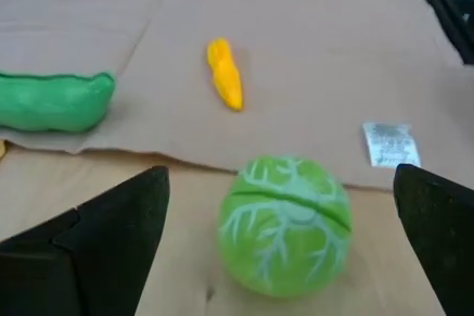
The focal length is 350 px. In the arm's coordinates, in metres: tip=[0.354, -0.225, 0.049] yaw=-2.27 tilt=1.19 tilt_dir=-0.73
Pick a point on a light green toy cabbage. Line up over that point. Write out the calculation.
Light green toy cabbage: pixel (285, 216)
Spot straight below the gripper: (270, 203)
Offset right in the picture ~ 0.005 m
Offset up in the picture ~ -0.004 m
Picture right, in the arm's axes = (cos(yaw), sin(yaw)) = (cos(-2.27), sin(-2.27)) = (-0.644, -0.765)
Picture up, in the arm's axes = (-sin(yaw), cos(yaw)) = (0.765, -0.644)
Move = offset right * picture right + offset up * picture up = 0.005 * (-0.644, -0.765) + (-0.004) * (0.765, -0.644) = (-0.006, -0.001) m
New position = tip + move = (0.354, -0.225) + (-0.006, -0.001) = (0.348, -0.226) m
Distance to move = sqrt((-0.006)**2 + (-0.001)**2) = 0.006 m
Lined up before the move (within 0.02 m)? 0.006 < 0.02, so yes
